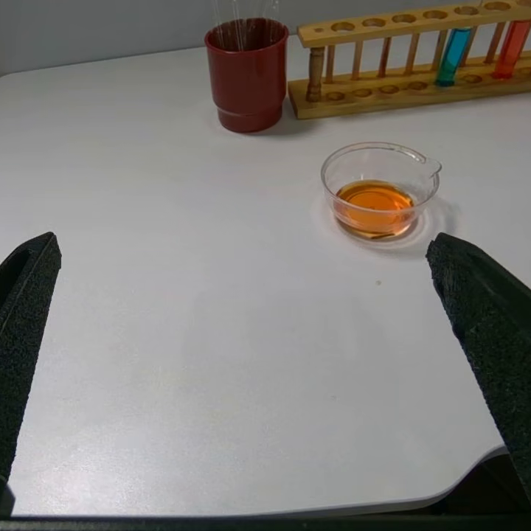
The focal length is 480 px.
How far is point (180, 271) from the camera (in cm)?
37.9
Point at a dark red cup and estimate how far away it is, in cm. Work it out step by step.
Location: (247, 74)
Edges: (210, 75), (285, 75)
Span in the image = 285 - 210 = 75 px
Real span ≈ 7.5 cm
Depth = focal length · real span / span in the image = 480 · 7.5 / 75 = 48.0 cm
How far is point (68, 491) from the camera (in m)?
0.274
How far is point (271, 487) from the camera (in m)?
0.263
